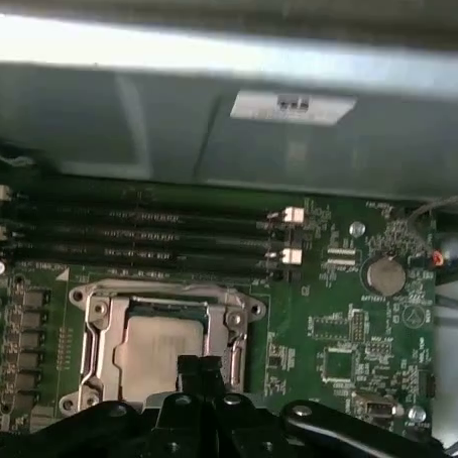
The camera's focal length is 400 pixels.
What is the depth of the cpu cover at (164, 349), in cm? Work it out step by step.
True size ≈ 8.3 cm
Opposite edges: (81, 346), (244, 352)
Size in pixels = √((244 − 81)² + (352 − 346)²) = 163 px
Distance = focal length × true size ÷ size in pixels = 400 × 8.3 ÷ 163 = 20.4 cm
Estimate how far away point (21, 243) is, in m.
0.208
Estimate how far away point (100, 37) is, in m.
0.067
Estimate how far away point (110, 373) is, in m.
0.199
